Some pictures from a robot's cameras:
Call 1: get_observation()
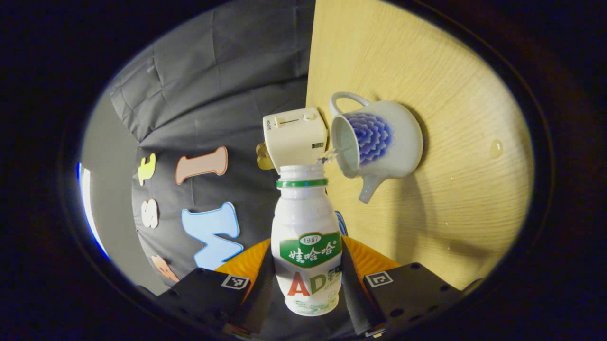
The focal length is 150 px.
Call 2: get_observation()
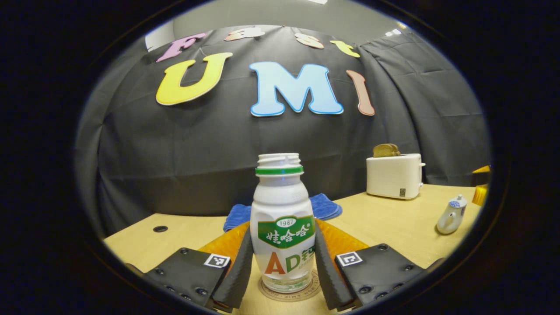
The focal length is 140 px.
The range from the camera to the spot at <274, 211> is 94 mm.
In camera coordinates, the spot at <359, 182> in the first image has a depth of 273 mm.
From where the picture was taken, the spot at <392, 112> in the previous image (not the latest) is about 98 mm away.
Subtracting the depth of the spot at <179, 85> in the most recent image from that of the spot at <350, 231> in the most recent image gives -147 mm.
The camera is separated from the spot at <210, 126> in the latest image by 435 mm.
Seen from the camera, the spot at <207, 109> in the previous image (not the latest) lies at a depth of 606 mm.
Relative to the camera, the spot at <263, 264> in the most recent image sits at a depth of 94 mm.
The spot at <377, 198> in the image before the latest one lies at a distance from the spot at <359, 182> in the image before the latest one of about 62 mm.
